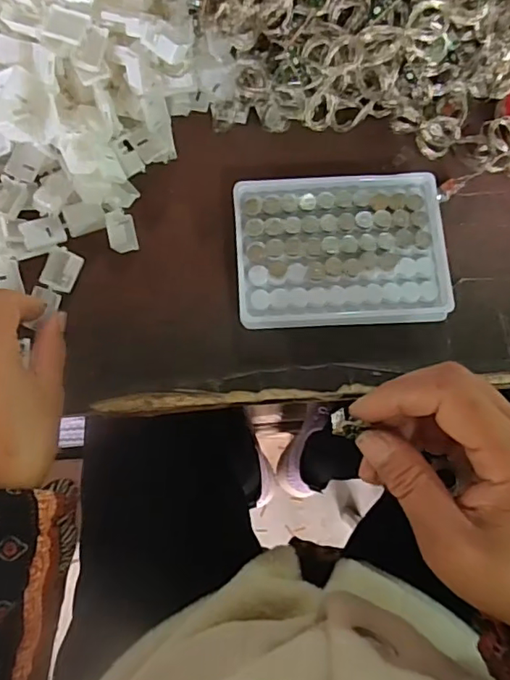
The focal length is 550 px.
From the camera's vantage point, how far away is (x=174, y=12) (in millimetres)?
337

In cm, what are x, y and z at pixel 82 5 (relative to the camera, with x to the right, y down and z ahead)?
(-10.5, -20.3, 32.3)

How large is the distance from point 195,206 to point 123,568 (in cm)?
30.6

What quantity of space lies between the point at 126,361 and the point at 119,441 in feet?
0.515

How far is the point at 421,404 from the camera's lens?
23.7 cm

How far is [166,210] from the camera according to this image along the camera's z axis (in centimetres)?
37.4

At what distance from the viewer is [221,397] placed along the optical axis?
0.350 meters

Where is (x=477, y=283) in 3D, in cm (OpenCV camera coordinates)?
(14.6, -3.7, 36.6)

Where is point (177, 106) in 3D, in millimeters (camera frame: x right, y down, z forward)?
(-53, -161, 372)

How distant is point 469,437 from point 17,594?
22.2 centimetres

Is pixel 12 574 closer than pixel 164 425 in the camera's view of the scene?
Yes

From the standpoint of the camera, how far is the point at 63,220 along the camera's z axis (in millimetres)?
359

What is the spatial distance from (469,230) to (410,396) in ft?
0.614

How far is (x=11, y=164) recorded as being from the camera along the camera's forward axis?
35.5cm

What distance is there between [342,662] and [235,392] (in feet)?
0.508

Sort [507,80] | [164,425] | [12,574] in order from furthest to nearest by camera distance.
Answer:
[164,425], [507,80], [12,574]

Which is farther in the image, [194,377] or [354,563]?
[354,563]

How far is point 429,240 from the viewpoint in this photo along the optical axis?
13.74 inches

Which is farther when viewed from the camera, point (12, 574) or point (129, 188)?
point (129, 188)

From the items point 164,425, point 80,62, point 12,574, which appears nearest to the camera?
point 12,574

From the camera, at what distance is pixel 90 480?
1.599 ft

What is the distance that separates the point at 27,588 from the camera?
272 millimetres

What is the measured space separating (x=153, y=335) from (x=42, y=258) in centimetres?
8.7
